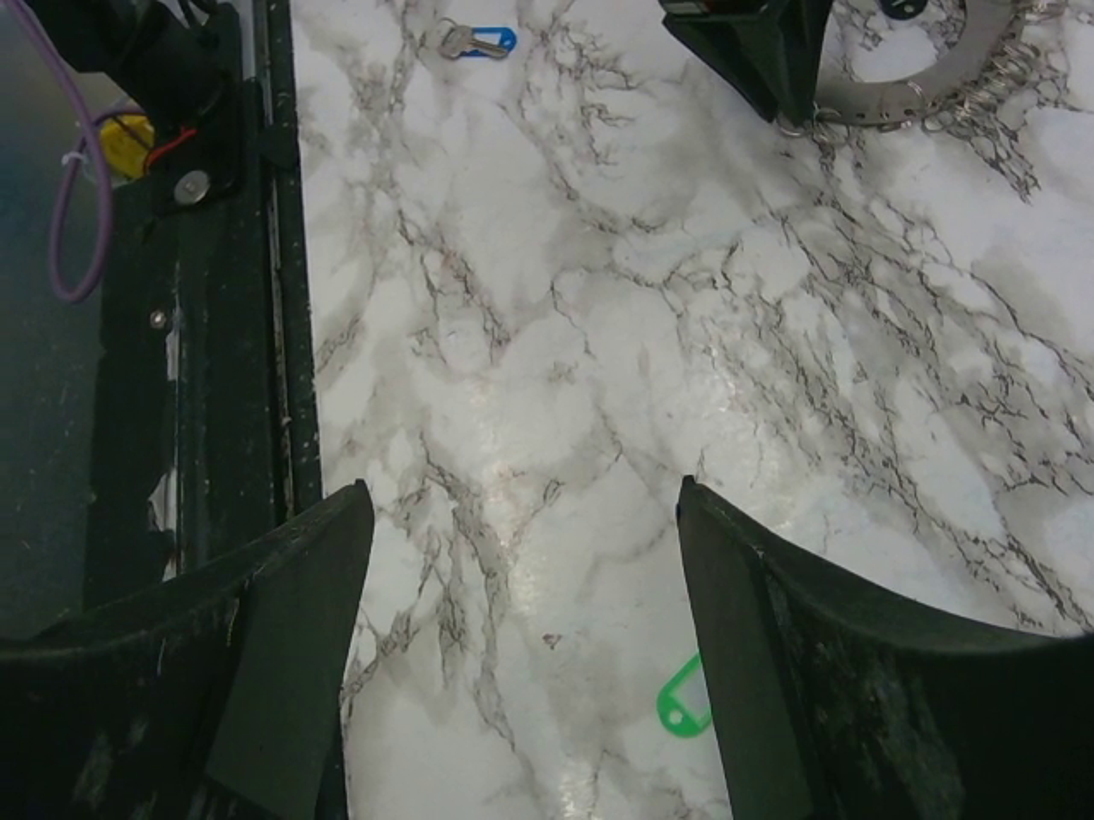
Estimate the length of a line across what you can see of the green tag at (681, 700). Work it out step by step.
Real span: about 2.5 cm
Endpoints: (676, 673), (689, 736)
Span in pixels = sqrt((689 - 676)^2 + (736 - 673)^2) = 64 px
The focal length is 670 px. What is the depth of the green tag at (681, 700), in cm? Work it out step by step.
Distance = focal length * real span / span in pixels = 670 * 2.5 / 64 = 26.2 cm
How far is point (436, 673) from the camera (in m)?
0.31
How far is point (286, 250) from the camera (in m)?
0.44
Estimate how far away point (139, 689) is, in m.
0.07
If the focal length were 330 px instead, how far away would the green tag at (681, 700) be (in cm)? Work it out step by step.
Distance = focal length * real span / span in pixels = 330 * 2.5 / 64 = 12.9 cm
